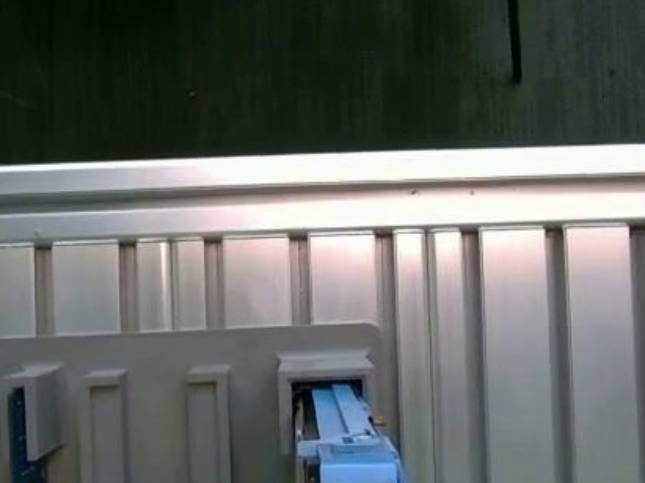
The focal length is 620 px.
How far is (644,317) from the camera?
0.961ft

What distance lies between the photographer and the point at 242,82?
44.15 inches

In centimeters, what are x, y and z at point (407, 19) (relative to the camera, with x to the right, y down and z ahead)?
(15.2, -40.0, 114.3)

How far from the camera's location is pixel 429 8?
1146 mm

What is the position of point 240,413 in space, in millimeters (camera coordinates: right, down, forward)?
(-36, 76, 271)

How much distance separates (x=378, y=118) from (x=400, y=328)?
880mm

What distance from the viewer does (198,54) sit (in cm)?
112.3

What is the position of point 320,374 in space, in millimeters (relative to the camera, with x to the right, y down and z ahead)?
(-1, 52, 242)

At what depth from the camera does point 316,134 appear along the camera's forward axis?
1118mm

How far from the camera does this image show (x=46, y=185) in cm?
28.6

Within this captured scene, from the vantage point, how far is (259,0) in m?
1.14

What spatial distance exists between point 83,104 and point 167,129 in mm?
156

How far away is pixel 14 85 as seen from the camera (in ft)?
3.64

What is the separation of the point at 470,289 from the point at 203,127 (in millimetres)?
897

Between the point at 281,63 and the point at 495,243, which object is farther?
the point at 281,63

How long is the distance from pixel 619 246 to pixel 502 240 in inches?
2.16

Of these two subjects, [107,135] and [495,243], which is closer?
[495,243]

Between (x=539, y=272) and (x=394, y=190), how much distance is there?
0.08m

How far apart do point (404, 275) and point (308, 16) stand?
94.7cm

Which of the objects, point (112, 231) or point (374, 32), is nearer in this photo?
point (112, 231)

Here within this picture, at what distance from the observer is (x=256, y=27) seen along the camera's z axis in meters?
1.13
